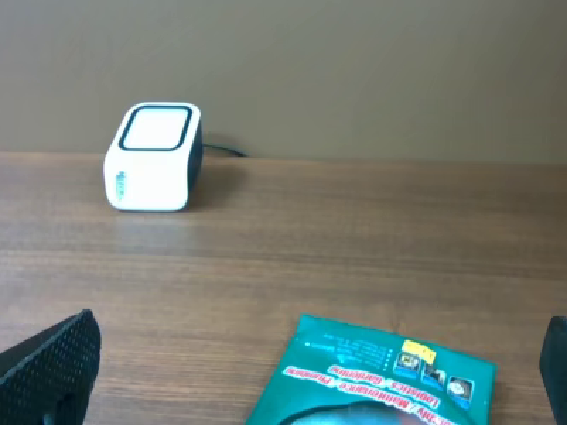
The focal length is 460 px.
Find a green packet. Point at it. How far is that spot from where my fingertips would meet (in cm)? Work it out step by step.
Where the fingertips would meet: pixel (320, 337), depth ≈ 9.5 cm
Green packet: pixel (361, 376), depth ≈ 28.1 cm
Forward = object depth - fingertip depth = 28.1 - 9.5 = 18.6 cm
Right of the fingertips ≈ 2.5 cm
Down from the fingertips ≈ 9.3 cm
Distance = √(forward² + right² + down²) = √(18.6² + 2.5² + 9.3²) = 20.9 cm
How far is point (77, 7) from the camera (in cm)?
56.9
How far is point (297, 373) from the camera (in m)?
0.29
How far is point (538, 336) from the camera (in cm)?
35.0
